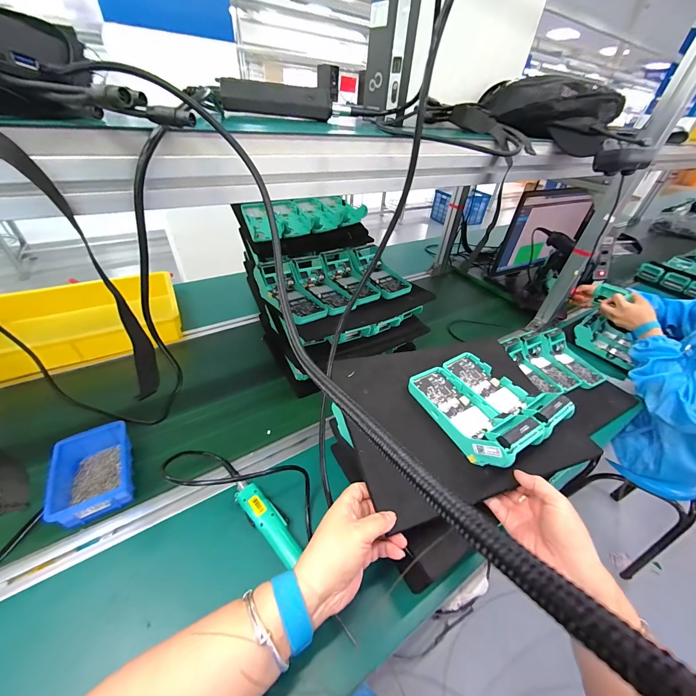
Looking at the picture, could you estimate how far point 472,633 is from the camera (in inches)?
36.11

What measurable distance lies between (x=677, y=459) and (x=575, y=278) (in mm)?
564

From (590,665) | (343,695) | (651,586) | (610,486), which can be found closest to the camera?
(590,665)

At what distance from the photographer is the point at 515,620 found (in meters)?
0.897

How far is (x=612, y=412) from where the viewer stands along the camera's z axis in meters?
0.680

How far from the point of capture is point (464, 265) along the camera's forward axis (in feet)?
4.274

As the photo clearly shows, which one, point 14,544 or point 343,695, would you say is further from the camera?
point 14,544

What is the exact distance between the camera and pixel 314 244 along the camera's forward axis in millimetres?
863

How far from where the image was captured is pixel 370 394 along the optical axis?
0.445 m

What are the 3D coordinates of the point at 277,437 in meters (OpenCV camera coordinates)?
(-0.141, 0.181, 0.591)

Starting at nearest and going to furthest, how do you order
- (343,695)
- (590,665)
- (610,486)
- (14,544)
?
1. (590,665)
2. (343,695)
3. (14,544)
4. (610,486)

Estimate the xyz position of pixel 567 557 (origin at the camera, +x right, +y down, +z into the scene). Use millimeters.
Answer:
(214, 204, 287)

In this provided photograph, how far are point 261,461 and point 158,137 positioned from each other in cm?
48.9

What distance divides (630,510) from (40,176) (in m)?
1.885

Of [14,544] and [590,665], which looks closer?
[590,665]

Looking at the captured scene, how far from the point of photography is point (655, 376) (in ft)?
2.297

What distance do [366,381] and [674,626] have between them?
4.949 ft

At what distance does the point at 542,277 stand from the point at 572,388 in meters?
0.411

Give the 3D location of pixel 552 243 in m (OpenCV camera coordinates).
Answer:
(0.628, -0.322, 0.902)

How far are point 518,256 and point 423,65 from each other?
2.248 ft

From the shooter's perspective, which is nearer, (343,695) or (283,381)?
(343,695)

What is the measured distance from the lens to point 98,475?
0.500 m

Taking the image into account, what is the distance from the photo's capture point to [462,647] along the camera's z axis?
0.903 metres
